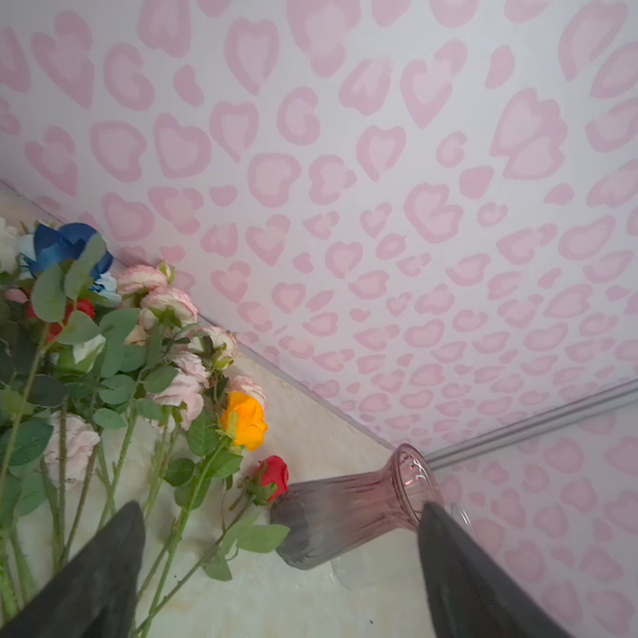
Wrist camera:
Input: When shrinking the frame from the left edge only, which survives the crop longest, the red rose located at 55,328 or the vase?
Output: the vase
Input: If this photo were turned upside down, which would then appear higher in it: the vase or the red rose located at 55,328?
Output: the vase
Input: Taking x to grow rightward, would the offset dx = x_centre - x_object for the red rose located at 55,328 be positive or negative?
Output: positive
